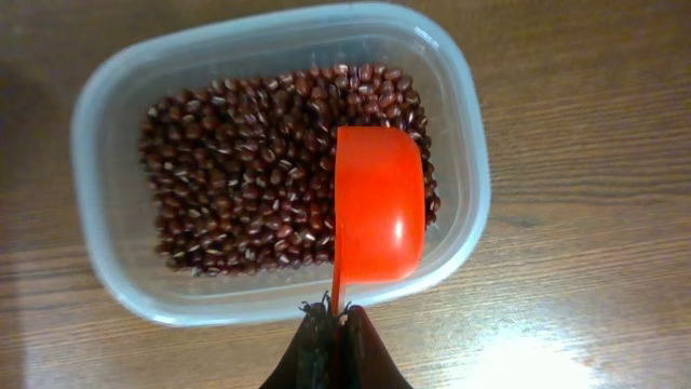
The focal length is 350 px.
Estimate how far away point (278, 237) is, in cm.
15.9
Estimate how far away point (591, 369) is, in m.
0.202
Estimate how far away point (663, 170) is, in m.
0.203
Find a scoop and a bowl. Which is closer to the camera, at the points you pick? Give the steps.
Scoop: pixel (380, 188), depth ≈ 10.5 cm
Bowl: pixel (353, 32), depth ≈ 14.1 cm
Compare the depths: 10.5 < 14.1
Answer: scoop
